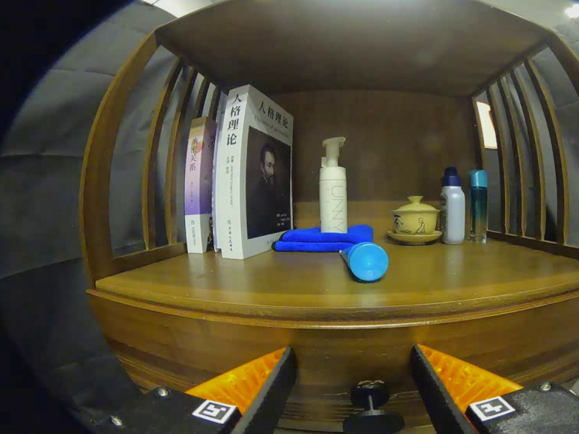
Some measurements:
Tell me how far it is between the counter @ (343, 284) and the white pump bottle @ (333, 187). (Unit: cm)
22.7 cm
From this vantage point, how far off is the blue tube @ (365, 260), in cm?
18.5 cm
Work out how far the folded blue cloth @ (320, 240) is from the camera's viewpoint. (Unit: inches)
13.5 in
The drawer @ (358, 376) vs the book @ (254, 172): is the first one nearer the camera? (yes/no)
yes
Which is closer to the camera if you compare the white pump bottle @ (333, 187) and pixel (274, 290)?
pixel (274, 290)
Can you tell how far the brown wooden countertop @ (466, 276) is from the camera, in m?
0.166 m
